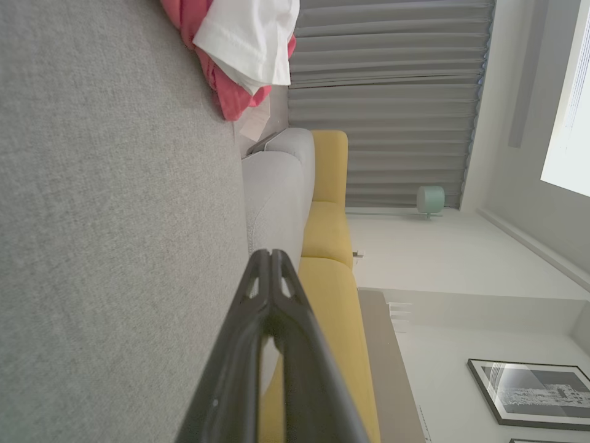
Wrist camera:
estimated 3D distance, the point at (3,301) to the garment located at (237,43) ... 0.18 meters
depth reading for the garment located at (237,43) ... 0.19 meters
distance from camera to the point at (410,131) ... 3.56 meters
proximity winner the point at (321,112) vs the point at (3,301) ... the point at (3,301)
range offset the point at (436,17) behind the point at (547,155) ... 0.49 meters
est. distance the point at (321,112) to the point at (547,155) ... 2.16 meters
